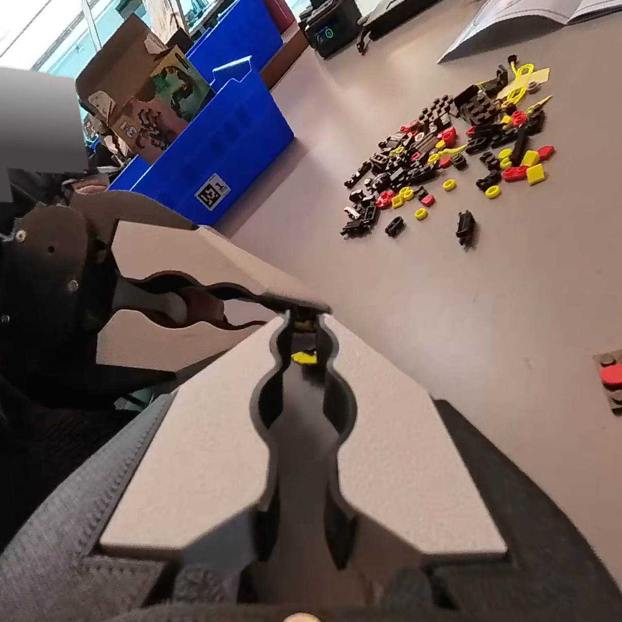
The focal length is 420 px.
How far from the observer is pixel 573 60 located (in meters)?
0.304

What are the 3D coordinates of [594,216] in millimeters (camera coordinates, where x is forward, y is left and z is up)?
(213, -139, 44)

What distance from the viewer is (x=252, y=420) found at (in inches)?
3.37

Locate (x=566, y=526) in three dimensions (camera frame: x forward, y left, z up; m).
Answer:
(0.065, -0.041, -0.036)

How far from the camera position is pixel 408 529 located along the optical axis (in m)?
0.063

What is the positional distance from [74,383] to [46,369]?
1.8cm

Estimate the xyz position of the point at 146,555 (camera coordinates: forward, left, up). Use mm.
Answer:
(59, 25, -38)

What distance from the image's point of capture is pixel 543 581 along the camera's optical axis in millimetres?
57

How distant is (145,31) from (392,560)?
733mm

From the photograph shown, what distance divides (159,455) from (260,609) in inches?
1.46

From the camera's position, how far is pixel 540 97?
302 mm

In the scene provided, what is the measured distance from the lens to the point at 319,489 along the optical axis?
0.685ft

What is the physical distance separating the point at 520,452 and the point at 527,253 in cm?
10.9

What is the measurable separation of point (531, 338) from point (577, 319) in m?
0.019

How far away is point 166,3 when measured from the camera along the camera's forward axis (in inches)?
46.26

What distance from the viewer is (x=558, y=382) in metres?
0.171

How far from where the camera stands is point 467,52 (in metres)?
0.416
